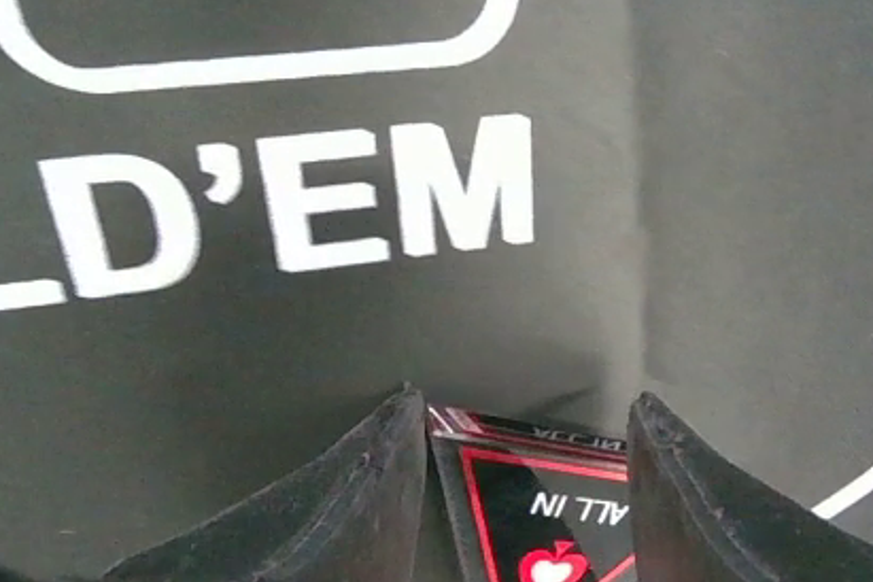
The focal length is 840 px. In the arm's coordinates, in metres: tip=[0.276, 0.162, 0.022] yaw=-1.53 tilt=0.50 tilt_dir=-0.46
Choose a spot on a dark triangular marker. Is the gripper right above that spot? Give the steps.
Dark triangular marker: at (538, 508)
Going straight down, the gripper lands at: (512, 391)
Error right in the picture ≈ 0.004 m
Error up in the picture ≈ -0.025 m
Picture right, in the arm's axes = (cos(yaw), sin(yaw)) = (cos(-1.53), sin(-1.53)) = (0.041, -0.999)
Picture up, in the arm's axes = (-sin(yaw), cos(yaw)) = (0.999, 0.041)
Move = error right × picture right + error up × picture up = 0.004 × (0.041, -0.999) + (-0.025) × (0.999, 0.041) = (-0.025, -0.005) m
Target = tip + move = (0.276, 0.162) + (-0.025, -0.005) = (0.251, 0.157) m
Distance to move = √((-0.025)² + (-0.005)²) = 0.025 m
Lined up (within 0.02 m)? 0.025 ≥ 0.02, so no
